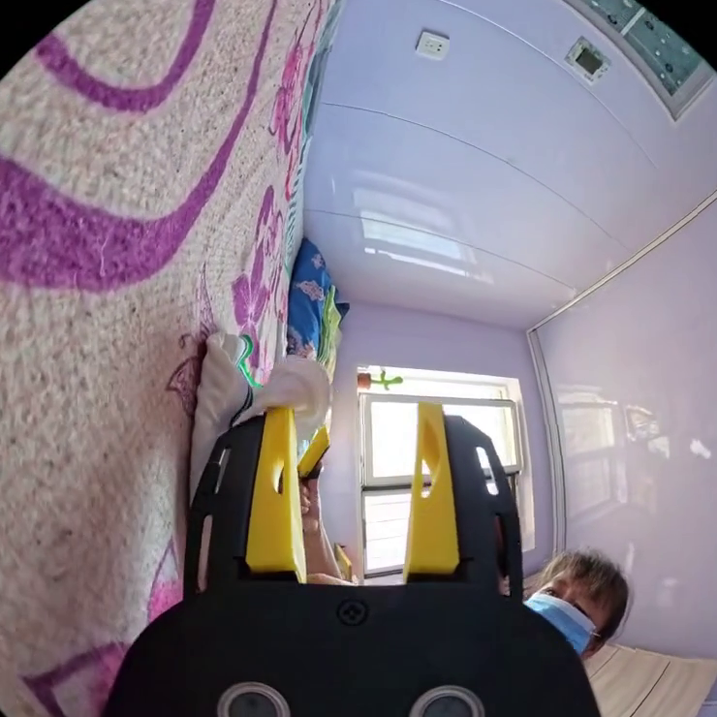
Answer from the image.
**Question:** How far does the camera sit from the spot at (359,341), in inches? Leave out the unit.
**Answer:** 86.9

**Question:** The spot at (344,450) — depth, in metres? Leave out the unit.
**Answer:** 1.797

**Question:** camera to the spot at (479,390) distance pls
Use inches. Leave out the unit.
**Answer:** 92.6

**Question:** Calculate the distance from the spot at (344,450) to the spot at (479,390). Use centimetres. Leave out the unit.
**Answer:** 137.4

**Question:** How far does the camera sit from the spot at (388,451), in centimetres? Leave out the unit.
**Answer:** 195.6

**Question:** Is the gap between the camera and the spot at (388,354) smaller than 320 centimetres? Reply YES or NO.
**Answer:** YES.

